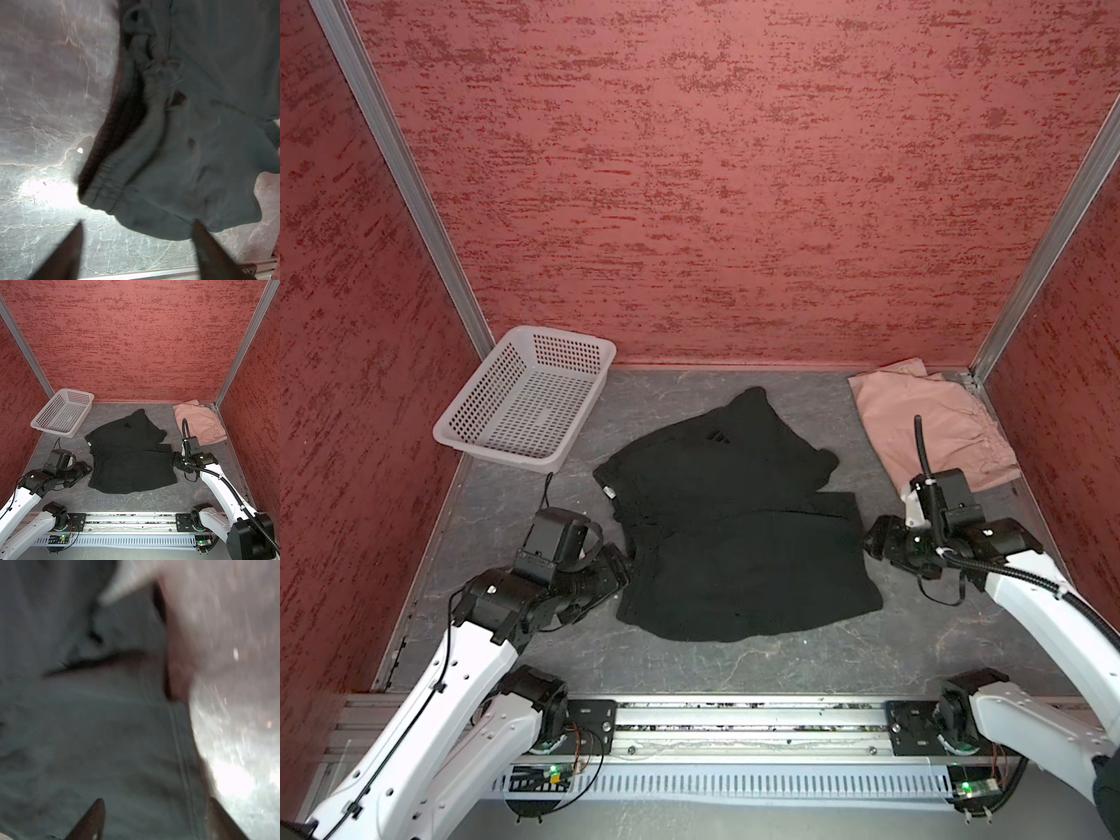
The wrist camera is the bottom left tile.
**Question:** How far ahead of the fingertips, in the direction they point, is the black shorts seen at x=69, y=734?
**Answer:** 5.0 in

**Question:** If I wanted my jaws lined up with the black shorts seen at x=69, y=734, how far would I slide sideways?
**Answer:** left by 4.2 in

